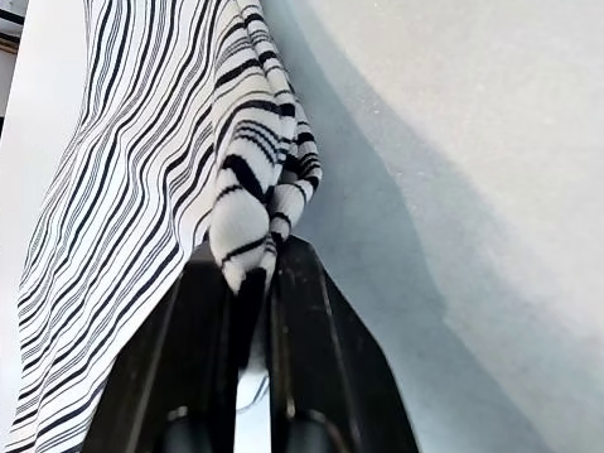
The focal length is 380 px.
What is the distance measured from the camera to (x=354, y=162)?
99 mm

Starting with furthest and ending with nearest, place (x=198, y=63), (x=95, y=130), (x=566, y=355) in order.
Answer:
(x=95, y=130)
(x=198, y=63)
(x=566, y=355)

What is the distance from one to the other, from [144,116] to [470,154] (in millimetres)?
152

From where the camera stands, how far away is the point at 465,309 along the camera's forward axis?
7.9 cm

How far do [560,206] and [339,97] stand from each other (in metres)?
0.057

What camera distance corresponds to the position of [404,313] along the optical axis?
0.087 m

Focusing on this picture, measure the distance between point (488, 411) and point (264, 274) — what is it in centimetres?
4.9

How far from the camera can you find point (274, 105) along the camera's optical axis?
0.315 feet

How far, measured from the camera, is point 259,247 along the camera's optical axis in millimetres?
73

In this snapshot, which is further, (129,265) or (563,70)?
(129,265)

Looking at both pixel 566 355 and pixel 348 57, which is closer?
pixel 566 355

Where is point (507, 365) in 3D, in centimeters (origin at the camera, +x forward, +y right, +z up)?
(7.4, 3.7, -2.5)

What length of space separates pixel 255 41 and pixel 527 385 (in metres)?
0.110

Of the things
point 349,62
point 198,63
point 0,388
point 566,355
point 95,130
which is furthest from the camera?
point 0,388

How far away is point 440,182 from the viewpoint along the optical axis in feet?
0.279

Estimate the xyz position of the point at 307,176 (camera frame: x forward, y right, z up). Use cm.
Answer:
(9.8, 0.1, 1.3)

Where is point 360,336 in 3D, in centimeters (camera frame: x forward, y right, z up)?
(6.4, 0.9, -1.8)

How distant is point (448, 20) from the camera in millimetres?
88

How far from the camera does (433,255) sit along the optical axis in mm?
84

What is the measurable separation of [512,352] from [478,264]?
17mm

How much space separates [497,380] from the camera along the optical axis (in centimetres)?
7.5

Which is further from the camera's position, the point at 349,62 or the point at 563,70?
the point at 349,62
